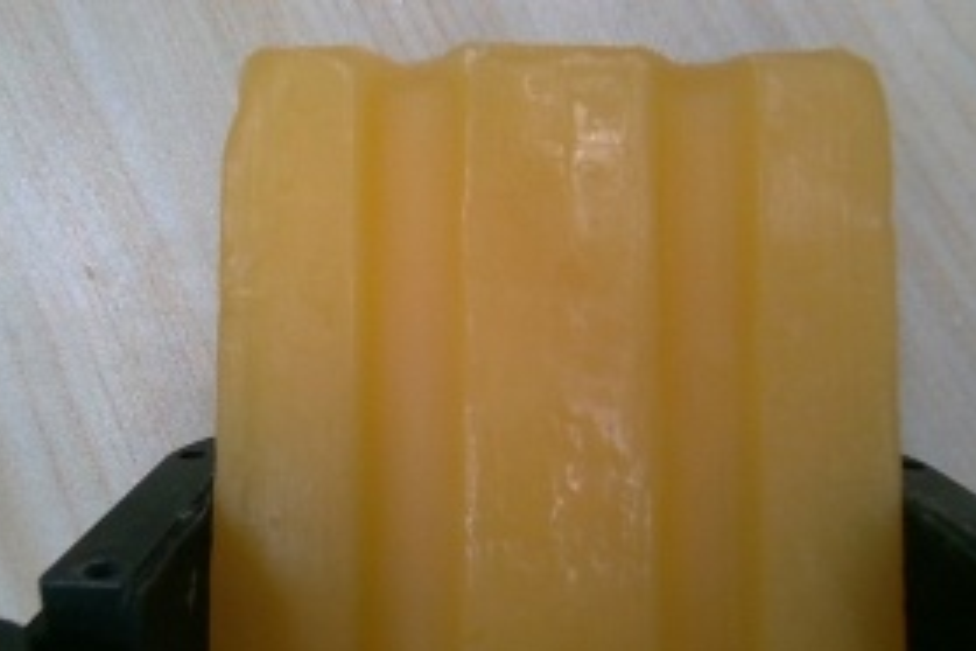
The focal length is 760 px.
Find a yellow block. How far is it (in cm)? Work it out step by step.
Pixel: (554, 456)
Edge pixels: (218, 442), (897, 442)
Size in the image = 897 - 218 = 679 px
Real size ~ 6.7 cm
Distance from the camera = focal length * real size / size in the image = 760 * 6.7 / 679 = 7.5 cm
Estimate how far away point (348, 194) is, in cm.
7.6
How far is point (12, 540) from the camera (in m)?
0.108
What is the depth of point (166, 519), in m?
0.073
